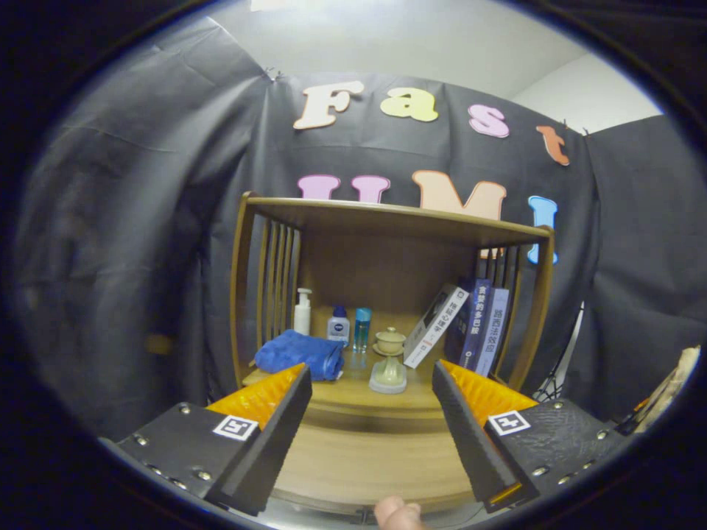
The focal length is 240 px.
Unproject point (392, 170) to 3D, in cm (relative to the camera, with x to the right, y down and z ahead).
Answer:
(12.5, -37.1, 75.5)

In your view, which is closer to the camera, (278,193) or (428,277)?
(428,277)

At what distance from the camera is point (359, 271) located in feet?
2.331

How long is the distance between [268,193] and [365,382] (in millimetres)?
744

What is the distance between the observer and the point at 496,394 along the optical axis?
8.6 centimetres

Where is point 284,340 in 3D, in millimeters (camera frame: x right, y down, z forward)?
(-157, 191, 500)

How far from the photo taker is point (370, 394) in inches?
15.56

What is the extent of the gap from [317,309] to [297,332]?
0.157 meters

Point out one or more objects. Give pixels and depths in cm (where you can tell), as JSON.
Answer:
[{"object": "stand", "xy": [389, 363], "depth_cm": 44.5}, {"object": "person", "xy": [398, 513]}, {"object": "countertop", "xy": [367, 397], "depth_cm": 38.1}, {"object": "clear blue bottle", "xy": [362, 329]}, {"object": "folded blue towel", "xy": [299, 354], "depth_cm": 44.3}, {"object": "white pump bottle", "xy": [302, 312], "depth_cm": 62.5}]

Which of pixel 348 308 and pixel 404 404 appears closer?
pixel 404 404

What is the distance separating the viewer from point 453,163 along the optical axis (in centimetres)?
74.4

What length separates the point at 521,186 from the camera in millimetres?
721

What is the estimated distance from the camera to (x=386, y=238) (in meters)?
0.702

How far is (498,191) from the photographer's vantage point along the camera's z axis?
0.716m

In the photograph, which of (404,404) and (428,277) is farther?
(428,277)

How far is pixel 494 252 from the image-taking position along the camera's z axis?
0.570 metres

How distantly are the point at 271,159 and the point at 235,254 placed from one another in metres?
0.628

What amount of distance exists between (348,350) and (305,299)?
0.647ft
